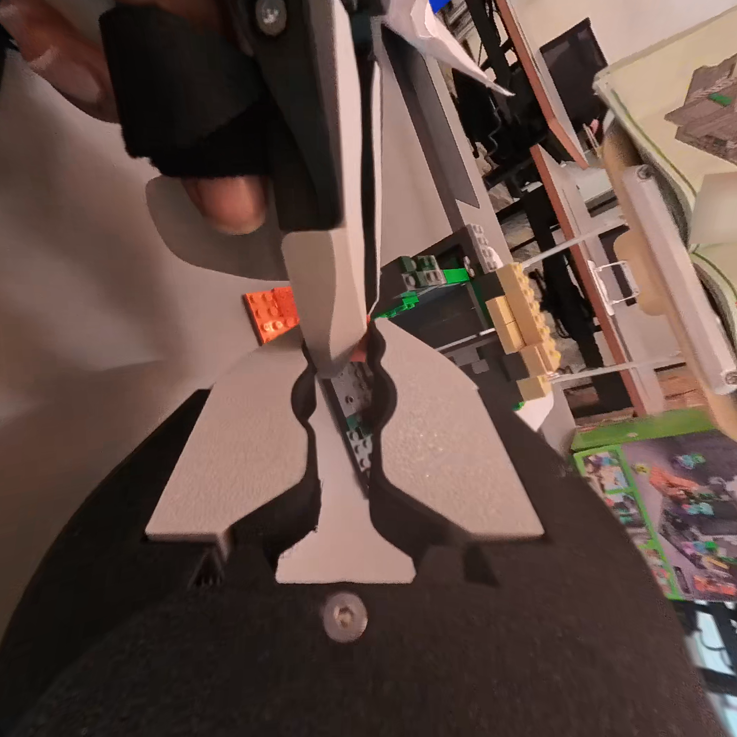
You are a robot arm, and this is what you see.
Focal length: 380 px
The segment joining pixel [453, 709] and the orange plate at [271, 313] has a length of 18 cm.
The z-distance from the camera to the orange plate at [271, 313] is 20 cm.
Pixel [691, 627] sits 182 cm from the camera.
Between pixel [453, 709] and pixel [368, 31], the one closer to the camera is pixel [453, 709].
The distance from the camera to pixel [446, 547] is 6 cm.
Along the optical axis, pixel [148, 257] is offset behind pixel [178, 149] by 9 cm.
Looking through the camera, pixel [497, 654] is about 5 cm away.
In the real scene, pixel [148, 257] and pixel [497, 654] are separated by 18 cm, point to point.
